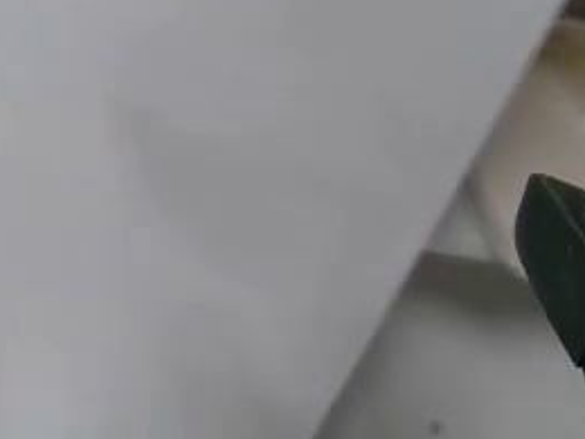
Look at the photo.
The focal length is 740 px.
> Less than 80cm between the lens and the point at <363, 435>? Yes or no?
yes
> For this image, determine the depth of the point at <446, 395>. Measure in cm. Digits only.
52.1
> Give me the direct distance from the point at <433, 413> to the point at <363, 435>. Measure in cm. Digits only.
5.2
